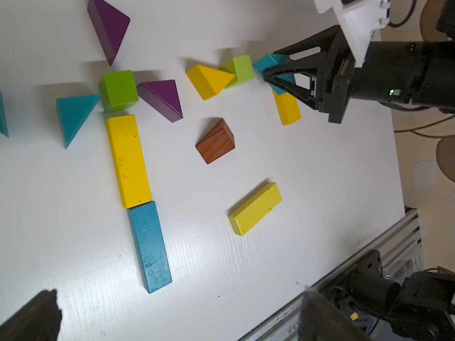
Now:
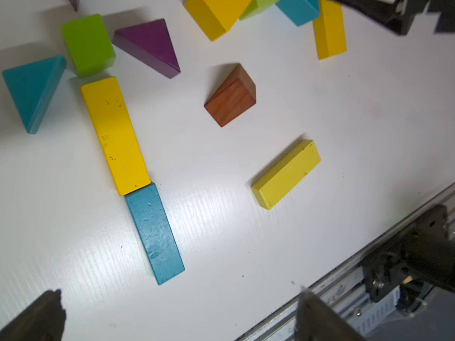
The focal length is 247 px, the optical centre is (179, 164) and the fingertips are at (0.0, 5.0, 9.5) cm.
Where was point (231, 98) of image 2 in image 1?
[217, 142]
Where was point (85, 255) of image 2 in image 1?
[88, 260]
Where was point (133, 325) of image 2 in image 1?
[121, 334]
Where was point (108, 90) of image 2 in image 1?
[127, 123]
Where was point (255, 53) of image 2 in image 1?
[235, 112]
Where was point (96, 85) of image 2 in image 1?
[119, 119]
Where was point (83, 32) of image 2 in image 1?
[118, 80]
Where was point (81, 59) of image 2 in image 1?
[115, 98]
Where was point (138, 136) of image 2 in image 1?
[145, 161]
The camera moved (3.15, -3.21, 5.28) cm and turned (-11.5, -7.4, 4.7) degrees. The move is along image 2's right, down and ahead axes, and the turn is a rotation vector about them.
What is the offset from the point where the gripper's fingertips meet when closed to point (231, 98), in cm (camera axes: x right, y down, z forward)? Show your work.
Match in image 1: (217, 142)
Lens distortion: small
Corrected for the turn = (217, 142) rotated by (11.5, 7.4, -4.7) degrees = (249, 84)
Disparity in x = 249 - 231 = 18 px
Pixels from centre = 249 - 179 = 70 px
Depth = (focal length · move right - pixels from centre · move ahead) / disparity = (247 · 3.15 - 70 · 5.28) / 18 = (778.05 - 369.6) / 18 = 408.45 / 18 = 22.7 cm
Right of the camera ≈ 4.9 cm
Down from the camera ≈ -5.7 cm
From the fingertips = (right, down, depth) - fingertips = (4.9, -5.7, 22.7) - (0.0, 5.0, 9.5) = (4.9, -10.7, 13.2) cm
Would the fingertips close on that exact spot? no
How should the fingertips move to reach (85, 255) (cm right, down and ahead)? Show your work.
Match in image 1: (88, 260)
Lens distortion: small
Corrected for the turn = (88, 260) rotated by (11.5, 7.4, -4.7) degrees = (132, 209)
Disparity in x = 132 - 85 = 47 px
Pixels from centre = 132 - 179 = -47 px
Depth = (focal length · move right - pixels from centre · move ahead) / disparity = (247 · 3.15 - (-47) · 5.28) / 47 = (778.05 - (-248.16)) / 47 = 1026.21 / 47 = 21.8 cm
Right of the camera ≈ -8.3 cm
Down from the camera ≈ 7.6 cm
From the fingertips = (right, down, depth) - fingertips = (-8.3, 7.6, 21.8) - (0.0, 5.0, 9.5) = (-8.3, 2.6, 12.3) cm
Would the fingertips close on that exact spot? no
